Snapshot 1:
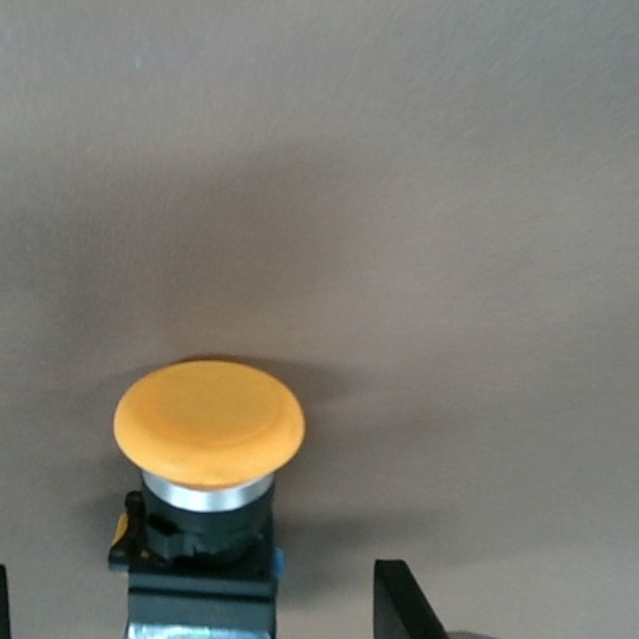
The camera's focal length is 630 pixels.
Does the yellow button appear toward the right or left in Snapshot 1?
Left.
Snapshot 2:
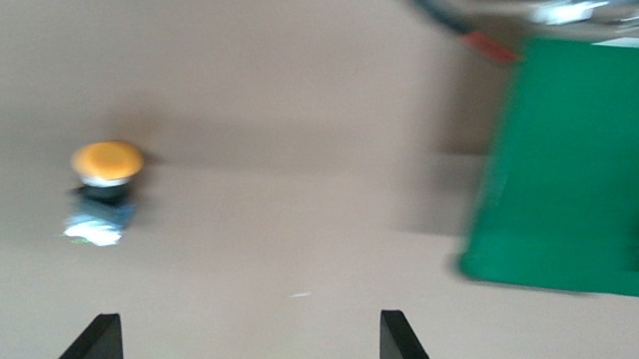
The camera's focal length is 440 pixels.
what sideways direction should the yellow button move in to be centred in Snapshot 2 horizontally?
Right.
